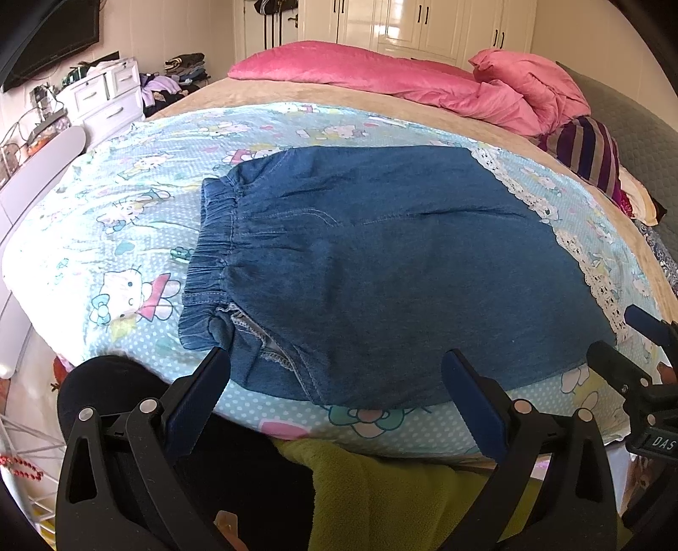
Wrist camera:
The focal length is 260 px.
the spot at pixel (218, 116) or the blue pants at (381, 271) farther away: the spot at pixel (218, 116)
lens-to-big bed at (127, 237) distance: 9 inches
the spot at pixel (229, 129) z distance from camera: 17 inches
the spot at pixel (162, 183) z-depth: 12 inches
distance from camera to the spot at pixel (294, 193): 10 inches
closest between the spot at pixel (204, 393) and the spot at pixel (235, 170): the spot at pixel (204, 393)
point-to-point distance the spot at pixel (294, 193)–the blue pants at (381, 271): 5 inches
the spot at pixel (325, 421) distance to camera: 6 inches
